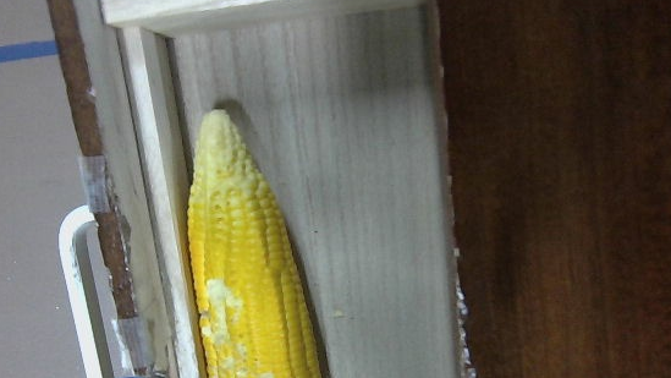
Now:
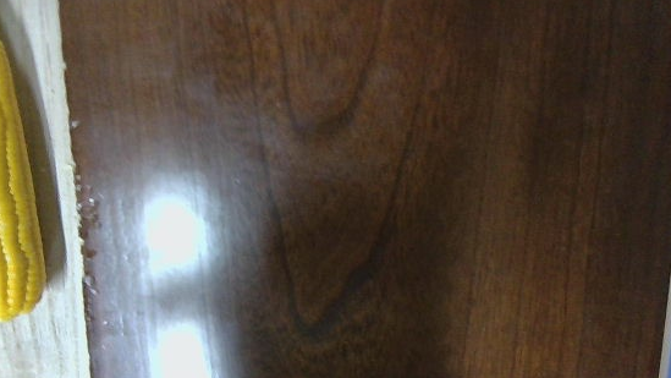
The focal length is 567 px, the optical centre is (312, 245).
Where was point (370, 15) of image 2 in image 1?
out of view
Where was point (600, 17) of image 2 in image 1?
out of view
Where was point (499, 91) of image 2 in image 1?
out of view
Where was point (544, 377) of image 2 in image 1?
out of view
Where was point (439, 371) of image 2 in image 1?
out of view
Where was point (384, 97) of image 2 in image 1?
out of view
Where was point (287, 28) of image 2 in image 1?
out of view
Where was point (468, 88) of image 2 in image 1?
out of view
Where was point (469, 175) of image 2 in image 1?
out of view
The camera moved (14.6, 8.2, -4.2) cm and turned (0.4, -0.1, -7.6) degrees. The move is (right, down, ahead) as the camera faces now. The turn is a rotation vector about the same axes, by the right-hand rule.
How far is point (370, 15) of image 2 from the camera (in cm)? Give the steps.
Match in image 1: out of view, so can't triangulate
Depth ≈ 22.3 cm
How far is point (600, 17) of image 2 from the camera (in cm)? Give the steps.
Match in image 1: out of view, so can't triangulate
Depth ≈ 22.3 cm
